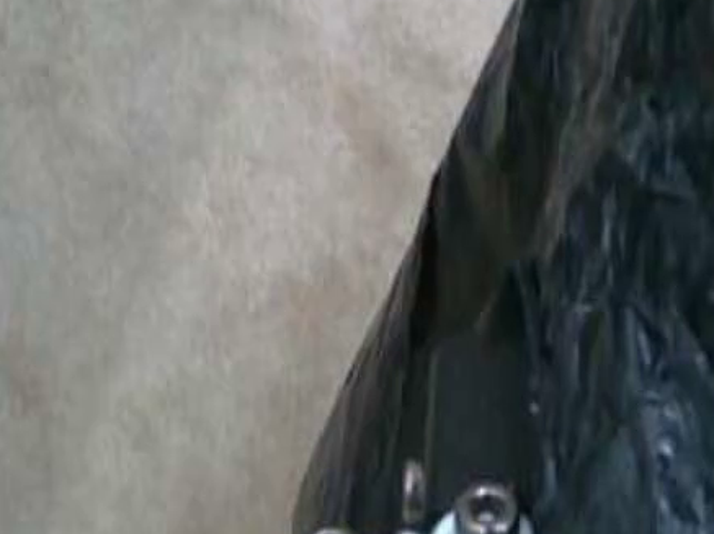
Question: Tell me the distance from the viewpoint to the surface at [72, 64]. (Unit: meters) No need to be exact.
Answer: About 0.57 m.

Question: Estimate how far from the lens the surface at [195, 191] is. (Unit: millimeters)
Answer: About 556 mm.

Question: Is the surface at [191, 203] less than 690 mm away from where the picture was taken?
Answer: Yes.

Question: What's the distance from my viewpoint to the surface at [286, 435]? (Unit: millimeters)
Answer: About 509 mm.

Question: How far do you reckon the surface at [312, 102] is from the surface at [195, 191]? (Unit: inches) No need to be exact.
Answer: About 5 in.

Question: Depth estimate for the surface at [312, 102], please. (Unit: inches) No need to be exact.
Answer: About 25 in.

